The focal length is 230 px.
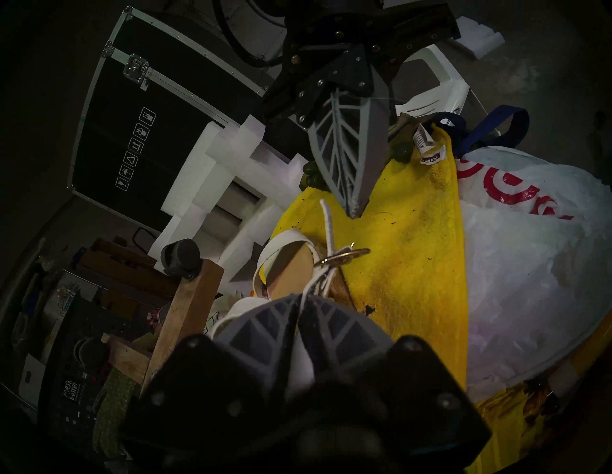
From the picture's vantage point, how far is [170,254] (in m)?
0.290

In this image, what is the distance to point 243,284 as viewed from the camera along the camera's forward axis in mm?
1160

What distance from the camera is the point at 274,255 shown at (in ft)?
0.879

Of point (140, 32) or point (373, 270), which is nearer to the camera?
point (373, 270)

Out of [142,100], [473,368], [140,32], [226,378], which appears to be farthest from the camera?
[142,100]

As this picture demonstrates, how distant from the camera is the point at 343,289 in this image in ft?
0.630

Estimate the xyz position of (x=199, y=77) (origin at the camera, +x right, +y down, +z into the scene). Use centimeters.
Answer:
(-44.6, -66.9, 89.4)

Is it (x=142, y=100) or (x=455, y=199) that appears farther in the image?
(x=142, y=100)

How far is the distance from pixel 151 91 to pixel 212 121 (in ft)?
0.982

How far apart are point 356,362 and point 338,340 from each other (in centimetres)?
1.3

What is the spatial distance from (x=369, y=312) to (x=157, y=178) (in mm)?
1332

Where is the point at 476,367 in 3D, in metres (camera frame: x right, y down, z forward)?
(0.090, 0.069, 0.104)

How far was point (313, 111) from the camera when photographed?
14.0 cm

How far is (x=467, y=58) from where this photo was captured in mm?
1373

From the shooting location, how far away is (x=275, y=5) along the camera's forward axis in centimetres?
12.0

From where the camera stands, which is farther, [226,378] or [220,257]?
[220,257]

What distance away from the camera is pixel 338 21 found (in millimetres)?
119

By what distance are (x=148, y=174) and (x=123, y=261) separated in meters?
1.915

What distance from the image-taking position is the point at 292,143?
1131mm

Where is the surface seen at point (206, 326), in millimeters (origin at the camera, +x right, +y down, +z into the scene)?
(-149, 139, 341)

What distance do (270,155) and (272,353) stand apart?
987 millimetres

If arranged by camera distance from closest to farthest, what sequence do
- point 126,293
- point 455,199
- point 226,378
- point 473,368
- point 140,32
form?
1. point 226,378
2. point 473,368
3. point 455,199
4. point 140,32
5. point 126,293

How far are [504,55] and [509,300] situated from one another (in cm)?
197.0
